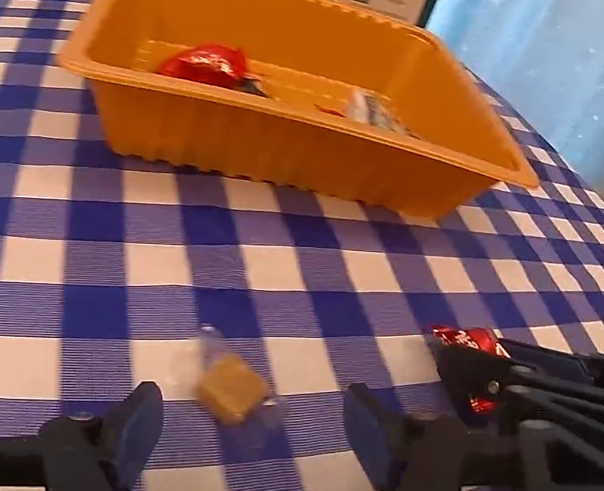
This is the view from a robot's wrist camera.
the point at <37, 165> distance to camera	240 millimeters
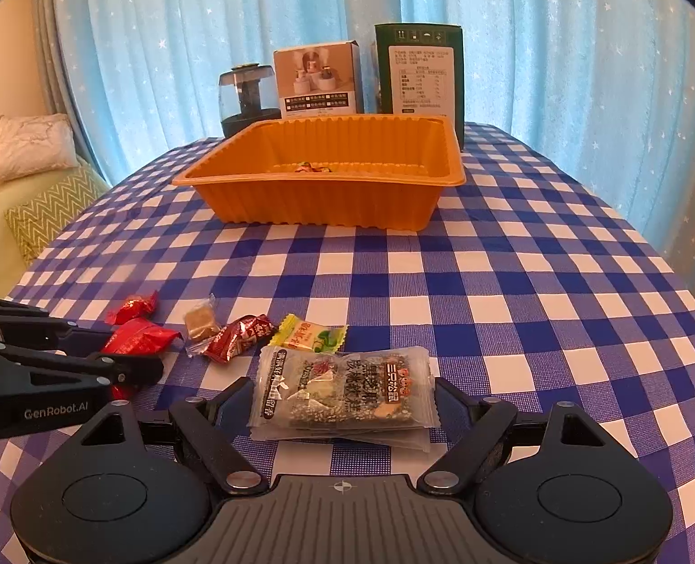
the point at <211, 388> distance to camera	180 millimeters
